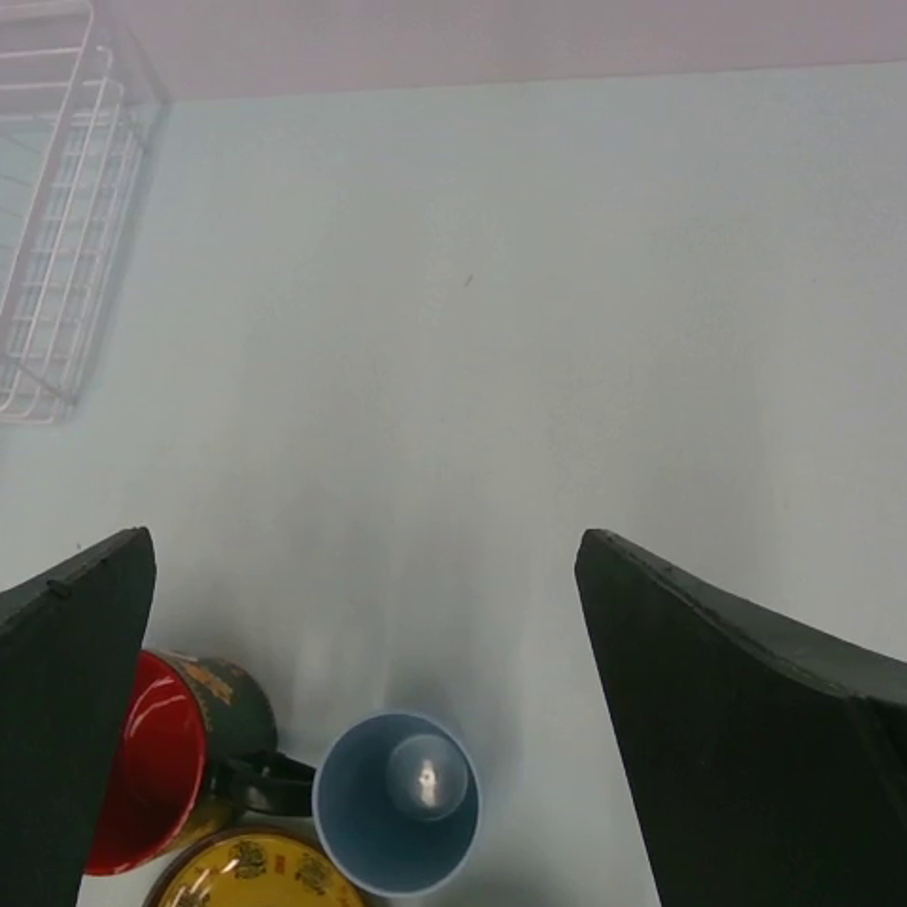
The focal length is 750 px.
**Question:** To set a sponge in the same half of the image as the part of the yellow saucer seen at (x=257, y=875), should the robot put it in the left or right half?
1. left
2. right
**Answer:** 1

**Question:** Trading the positions of the red mug seen at (x=163, y=766) and the light-blue cup seen at (x=399, y=804), which of them, the red mug seen at (x=163, y=766) or the light-blue cup seen at (x=399, y=804), moves to the left?
1. the red mug
2. the light-blue cup
**Answer:** 2

**Question:** Facing the lens head-on, would the red mug seen at (x=163, y=766) be off to your left or right?
1. left
2. right
**Answer:** 2

